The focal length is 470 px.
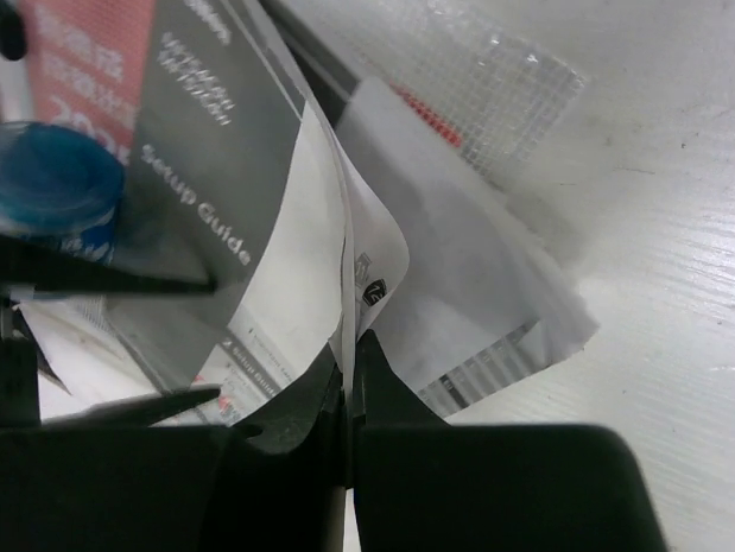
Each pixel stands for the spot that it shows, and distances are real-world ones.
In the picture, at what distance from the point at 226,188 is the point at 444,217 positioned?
0.10 metres

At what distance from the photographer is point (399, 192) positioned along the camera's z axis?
15.6cm

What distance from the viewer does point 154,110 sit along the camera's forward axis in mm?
197

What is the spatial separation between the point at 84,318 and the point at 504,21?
0.37 m

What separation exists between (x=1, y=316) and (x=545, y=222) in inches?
8.65

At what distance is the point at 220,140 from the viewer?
18.4 cm

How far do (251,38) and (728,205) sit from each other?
0.15 m

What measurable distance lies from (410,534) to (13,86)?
0.33 meters

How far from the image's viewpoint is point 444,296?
6.41 inches

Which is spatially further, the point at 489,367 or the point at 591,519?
the point at 489,367

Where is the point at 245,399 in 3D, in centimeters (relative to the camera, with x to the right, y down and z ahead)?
(-7.0, 7.1, 26.9)

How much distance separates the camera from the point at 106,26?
198 mm

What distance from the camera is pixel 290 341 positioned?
221 millimetres

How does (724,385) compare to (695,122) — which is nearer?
(695,122)

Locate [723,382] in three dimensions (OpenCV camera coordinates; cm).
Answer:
(11.2, 3.4, 14.4)

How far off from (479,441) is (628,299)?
0.14m

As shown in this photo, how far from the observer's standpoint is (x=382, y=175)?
0.16 m

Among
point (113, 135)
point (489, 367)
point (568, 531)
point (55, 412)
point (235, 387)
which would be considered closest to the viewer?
point (568, 531)

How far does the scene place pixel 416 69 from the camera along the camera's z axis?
0.14 m

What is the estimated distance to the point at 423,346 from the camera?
174mm

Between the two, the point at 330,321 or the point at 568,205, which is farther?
the point at 330,321

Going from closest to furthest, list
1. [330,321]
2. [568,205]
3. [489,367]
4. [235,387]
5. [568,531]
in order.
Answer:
[568,531], [568,205], [489,367], [330,321], [235,387]

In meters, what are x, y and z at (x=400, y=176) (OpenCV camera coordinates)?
(0.011, -0.032, 0.153)
